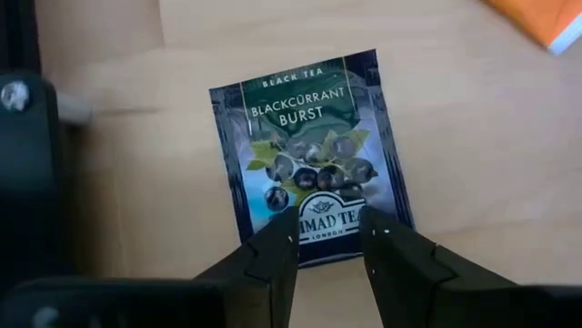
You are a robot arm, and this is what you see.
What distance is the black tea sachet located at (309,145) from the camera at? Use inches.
Roughly 4.3 in.
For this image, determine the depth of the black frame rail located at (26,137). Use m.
Close to 0.099 m.
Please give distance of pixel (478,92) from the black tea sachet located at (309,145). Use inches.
Straight line: 2.5 in.
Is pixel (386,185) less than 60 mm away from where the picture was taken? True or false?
false
